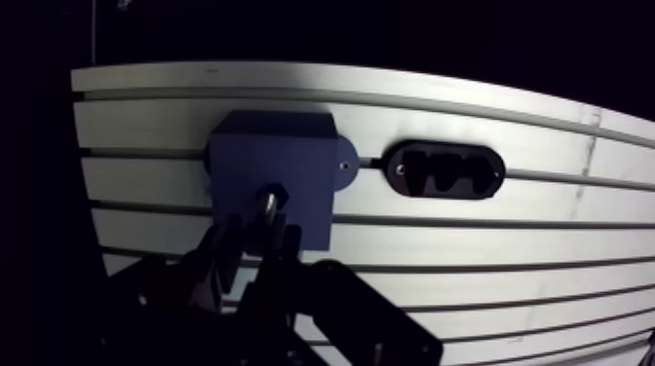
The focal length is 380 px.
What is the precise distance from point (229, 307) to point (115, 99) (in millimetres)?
216

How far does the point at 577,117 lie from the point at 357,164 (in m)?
0.21

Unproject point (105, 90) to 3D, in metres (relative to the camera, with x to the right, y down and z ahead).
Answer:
(-0.178, -0.084, 0.259)

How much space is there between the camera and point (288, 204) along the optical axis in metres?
0.23

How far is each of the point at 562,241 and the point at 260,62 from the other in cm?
33.7

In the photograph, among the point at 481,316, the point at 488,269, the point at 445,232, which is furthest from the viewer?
the point at 481,316

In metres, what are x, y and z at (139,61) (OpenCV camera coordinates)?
(-0.143, -0.102, 0.252)

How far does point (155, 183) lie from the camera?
292mm

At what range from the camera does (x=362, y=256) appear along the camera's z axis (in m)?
0.33

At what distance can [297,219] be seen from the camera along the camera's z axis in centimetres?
22.8

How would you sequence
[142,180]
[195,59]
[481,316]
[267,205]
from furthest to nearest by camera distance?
1. [481,316]
2. [142,180]
3. [195,59]
4. [267,205]

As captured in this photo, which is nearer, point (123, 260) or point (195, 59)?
point (195, 59)

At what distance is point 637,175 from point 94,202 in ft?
1.83

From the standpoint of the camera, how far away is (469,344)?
38.3 cm

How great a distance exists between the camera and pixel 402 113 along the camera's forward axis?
274 mm

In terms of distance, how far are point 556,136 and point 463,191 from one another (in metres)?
0.12

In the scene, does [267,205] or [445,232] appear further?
[445,232]

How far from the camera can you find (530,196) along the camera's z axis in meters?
0.31

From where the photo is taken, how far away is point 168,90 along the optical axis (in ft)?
0.88

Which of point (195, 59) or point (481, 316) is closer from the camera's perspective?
point (195, 59)

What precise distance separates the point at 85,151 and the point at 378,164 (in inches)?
10.13

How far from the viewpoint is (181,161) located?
0.936 feet

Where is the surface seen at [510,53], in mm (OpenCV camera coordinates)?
(148, -111, 255)
